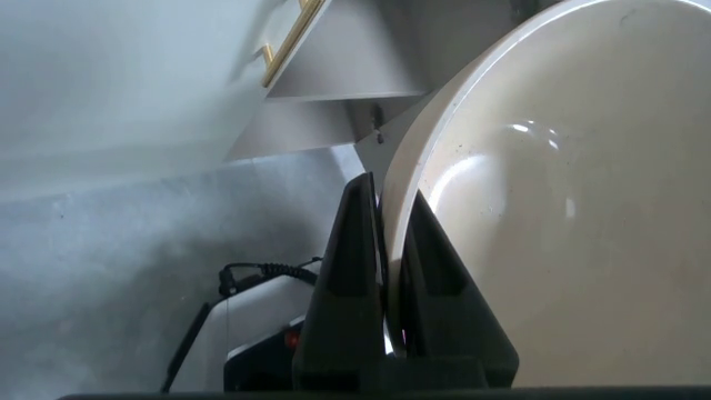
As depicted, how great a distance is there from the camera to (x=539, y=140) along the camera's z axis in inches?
6.05

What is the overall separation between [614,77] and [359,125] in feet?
2.73

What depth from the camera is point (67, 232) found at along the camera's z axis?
2.276 feet

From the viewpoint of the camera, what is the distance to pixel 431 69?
2.353ft

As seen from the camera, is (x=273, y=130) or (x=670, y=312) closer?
(x=670, y=312)

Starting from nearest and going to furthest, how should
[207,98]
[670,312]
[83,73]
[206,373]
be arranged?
[670,312] < [83,73] < [207,98] < [206,373]

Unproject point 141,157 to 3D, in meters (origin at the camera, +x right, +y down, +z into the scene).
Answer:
(-0.331, -0.070, 0.562)

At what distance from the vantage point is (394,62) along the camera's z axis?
2.321 ft

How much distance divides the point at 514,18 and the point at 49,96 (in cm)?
60.5

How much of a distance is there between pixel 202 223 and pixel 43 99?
53.9 cm

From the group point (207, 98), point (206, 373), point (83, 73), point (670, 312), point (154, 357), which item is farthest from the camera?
point (154, 357)

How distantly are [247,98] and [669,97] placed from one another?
42.4 cm

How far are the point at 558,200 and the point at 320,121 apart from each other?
0.81 m

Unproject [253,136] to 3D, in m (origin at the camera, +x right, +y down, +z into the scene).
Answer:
(-0.226, -0.151, 0.821)

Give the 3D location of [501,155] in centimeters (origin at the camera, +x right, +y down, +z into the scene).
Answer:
(6.3, -2.0, 15.3)

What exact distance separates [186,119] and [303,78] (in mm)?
211

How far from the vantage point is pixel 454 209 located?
15.0 cm

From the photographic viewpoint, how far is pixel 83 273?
704 millimetres

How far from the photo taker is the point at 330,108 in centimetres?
93.9

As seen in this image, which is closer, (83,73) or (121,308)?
(83,73)

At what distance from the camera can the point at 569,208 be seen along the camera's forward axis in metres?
0.16

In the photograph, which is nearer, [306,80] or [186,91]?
[186,91]

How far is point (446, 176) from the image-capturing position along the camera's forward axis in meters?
0.15
